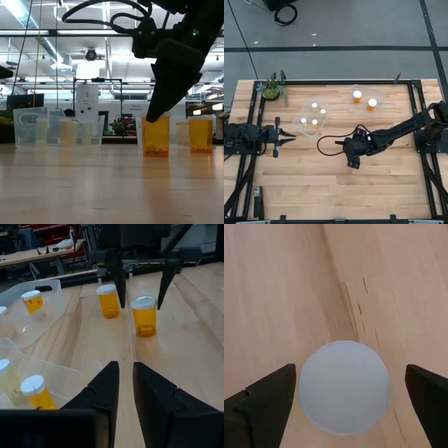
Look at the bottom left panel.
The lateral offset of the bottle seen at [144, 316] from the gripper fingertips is 49 millimetres right.
